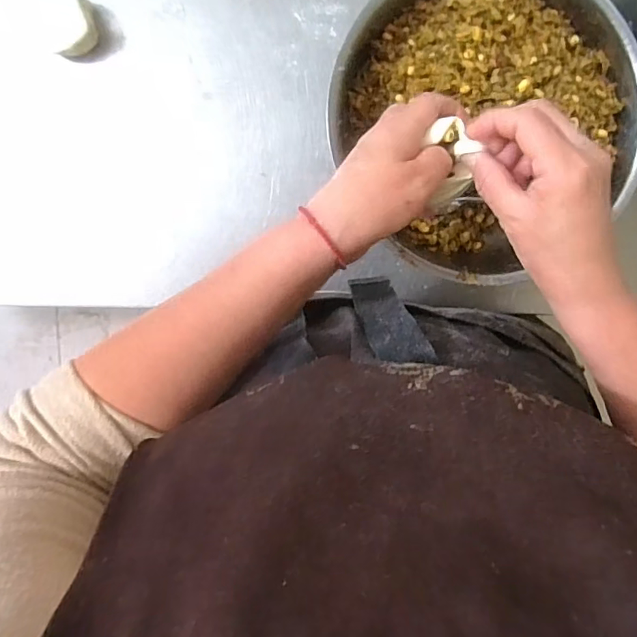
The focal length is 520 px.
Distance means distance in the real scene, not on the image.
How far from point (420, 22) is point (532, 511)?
380 millimetres

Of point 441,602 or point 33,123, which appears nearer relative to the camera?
point 441,602

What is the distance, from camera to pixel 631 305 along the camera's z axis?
0.284m

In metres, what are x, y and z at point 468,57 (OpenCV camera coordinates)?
(0.113, -0.196, 0.364)

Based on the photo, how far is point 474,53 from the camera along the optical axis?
363mm

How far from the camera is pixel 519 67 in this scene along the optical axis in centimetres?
36.9

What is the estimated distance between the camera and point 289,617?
6.18 inches

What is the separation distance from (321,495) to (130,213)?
18.81 inches

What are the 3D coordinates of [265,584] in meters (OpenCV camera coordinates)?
(-0.014, 0.077, 0.161)

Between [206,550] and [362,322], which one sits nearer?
[206,550]

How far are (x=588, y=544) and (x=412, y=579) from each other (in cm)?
6.5

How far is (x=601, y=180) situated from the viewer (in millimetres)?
271

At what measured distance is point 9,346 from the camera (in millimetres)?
1315

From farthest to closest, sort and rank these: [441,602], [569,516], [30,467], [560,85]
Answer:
[560,85] → [30,467] → [569,516] → [441,602]

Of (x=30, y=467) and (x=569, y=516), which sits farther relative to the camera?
(x=30, y=467)

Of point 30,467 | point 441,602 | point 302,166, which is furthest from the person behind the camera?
point 302,166

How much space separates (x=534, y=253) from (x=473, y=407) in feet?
0.417

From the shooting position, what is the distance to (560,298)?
0.297 metres

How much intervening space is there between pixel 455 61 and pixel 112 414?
13.01 inches

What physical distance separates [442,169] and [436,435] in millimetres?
175

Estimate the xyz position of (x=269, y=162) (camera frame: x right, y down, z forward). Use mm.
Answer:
(-43, -145, 477)

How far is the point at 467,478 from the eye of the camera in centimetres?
19.8

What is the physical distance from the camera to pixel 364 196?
0.964 feet
